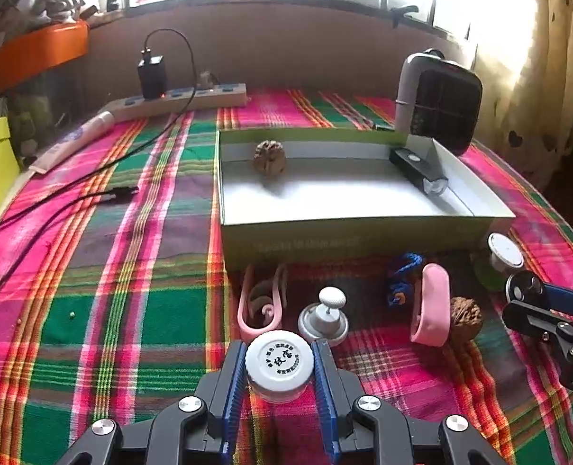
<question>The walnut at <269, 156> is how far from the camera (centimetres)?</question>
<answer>24.3cm</answer>
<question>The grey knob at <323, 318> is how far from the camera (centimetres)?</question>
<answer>13.3cm</answer>
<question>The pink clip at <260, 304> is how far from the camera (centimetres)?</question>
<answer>14.8cm</answer>
